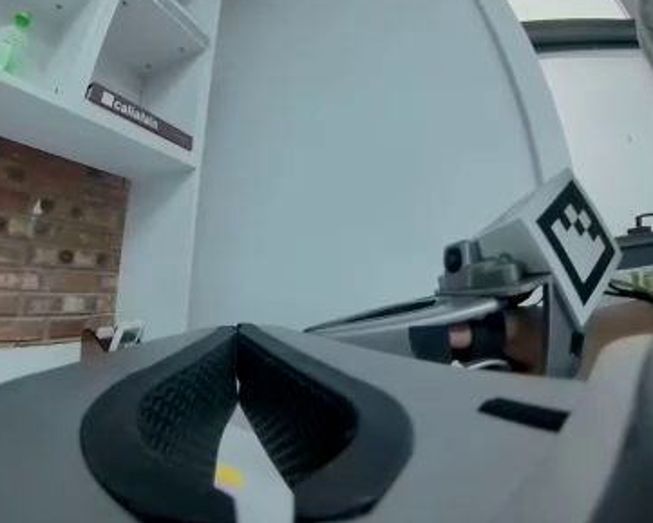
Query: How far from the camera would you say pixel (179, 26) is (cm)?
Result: Roughly 39.1 cm.
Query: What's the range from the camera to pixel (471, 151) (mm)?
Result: 687 mm.
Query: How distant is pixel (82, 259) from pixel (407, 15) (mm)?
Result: roughly 1238 mm
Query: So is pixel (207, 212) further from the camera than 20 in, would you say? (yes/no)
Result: yes
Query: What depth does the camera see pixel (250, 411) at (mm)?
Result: Close to 104 mm.
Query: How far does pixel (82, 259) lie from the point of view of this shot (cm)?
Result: Estimated at 50.1 cm.
